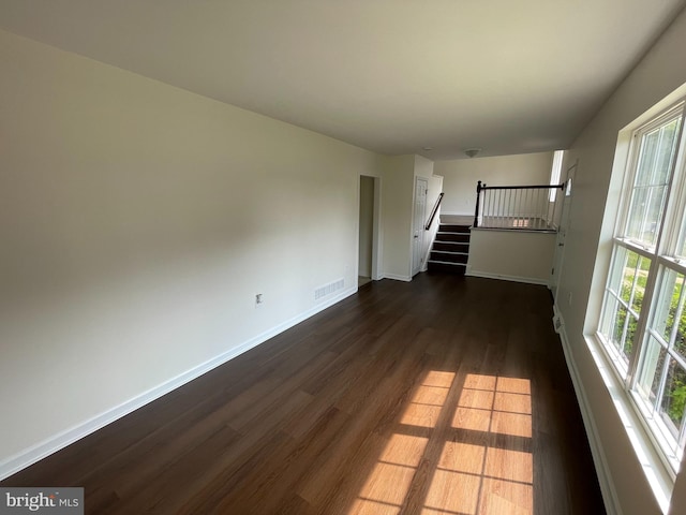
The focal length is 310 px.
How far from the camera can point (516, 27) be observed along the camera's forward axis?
146 cm

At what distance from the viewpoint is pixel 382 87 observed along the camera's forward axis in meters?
2.23

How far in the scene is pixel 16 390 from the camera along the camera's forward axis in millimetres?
1721

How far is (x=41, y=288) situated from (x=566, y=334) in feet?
14.4

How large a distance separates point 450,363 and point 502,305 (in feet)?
7.09

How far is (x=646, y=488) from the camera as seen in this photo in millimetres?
1196

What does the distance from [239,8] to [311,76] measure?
766 millimetres

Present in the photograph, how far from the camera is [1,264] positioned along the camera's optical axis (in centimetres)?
162

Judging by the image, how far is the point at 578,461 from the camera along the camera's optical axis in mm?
1830

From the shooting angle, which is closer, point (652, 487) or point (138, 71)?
point (652, 487)

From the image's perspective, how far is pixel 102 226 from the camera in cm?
198

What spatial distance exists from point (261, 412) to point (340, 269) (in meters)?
2.69

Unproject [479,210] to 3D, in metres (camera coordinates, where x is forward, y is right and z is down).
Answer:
(6.75, 3.00, -1.02)

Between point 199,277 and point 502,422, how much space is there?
102 inches

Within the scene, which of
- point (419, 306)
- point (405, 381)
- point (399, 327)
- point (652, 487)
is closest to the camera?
point (652, 487)

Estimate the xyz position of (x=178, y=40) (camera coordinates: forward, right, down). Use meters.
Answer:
(1.62, -0.87, -1.15)

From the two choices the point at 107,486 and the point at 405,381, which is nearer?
the point at 107,486

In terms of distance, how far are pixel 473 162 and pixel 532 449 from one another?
9.06 meters

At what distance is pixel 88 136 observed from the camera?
187cm

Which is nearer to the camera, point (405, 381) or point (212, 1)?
point (212, 1)

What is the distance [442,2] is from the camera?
128 cm

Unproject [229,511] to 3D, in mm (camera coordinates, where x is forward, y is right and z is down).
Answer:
(1545, -569, 1276)

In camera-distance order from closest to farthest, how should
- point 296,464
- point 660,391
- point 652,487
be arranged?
1. point 652,487
2. point 660,391
3. point 296,464
